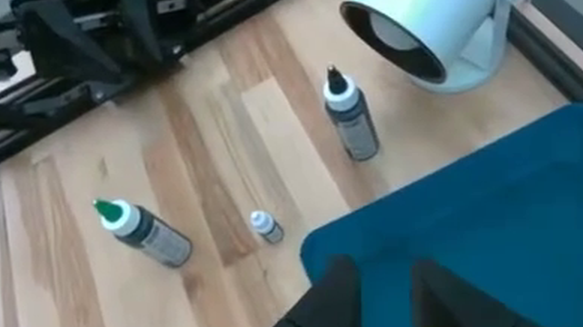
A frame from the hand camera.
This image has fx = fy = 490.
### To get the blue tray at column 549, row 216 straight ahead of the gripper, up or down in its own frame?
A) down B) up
A

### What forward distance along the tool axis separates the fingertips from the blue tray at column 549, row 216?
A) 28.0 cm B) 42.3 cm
A

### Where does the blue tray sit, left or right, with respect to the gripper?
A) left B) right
B

